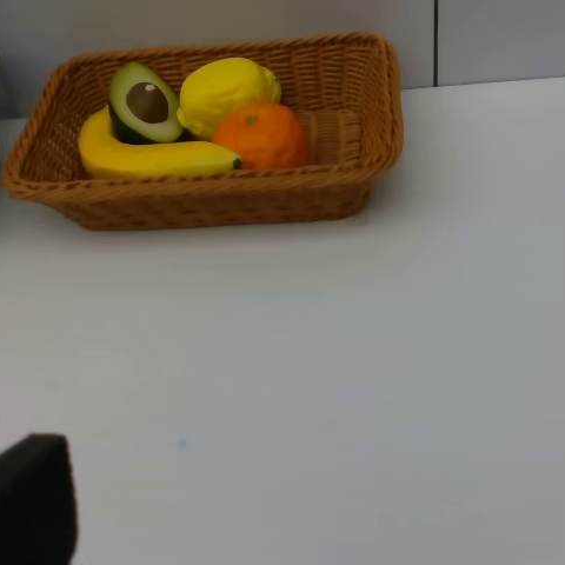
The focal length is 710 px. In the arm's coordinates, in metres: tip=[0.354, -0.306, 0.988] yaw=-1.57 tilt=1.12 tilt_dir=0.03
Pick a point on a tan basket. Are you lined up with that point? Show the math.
Tan basket: pixel (197, 200)
Where the gripper would land, going straight down: below the picture
Offset right in the picture ≈ -0.121 m
Offset up in the picture ≈ 0.343 m
Picture right, in the arm's axes = (cos(yaw), sin(yaw)) = (cos(-1.57), sin(-1.57)) = (0.001, -1.000)
Picture up, in the arm's axes = (-sin(yaw), cos(yaw)) = (1.000, 0.001)
Move = offset right × picture right + offset up × picture up = -0.121 × (0.001, -1.000) + 0.343 × (1.000, 0.001) = (0.343, 0.121) m
New position = tip + move = (0.354, -0.306) + (0.343, 0.121) = (0.697, -0.185) m
Length of the move = √(0.343² + 0.121²) = 0.364 m
Lined up (within 0.02 m)? 0.364 ≥ 0.02, so no
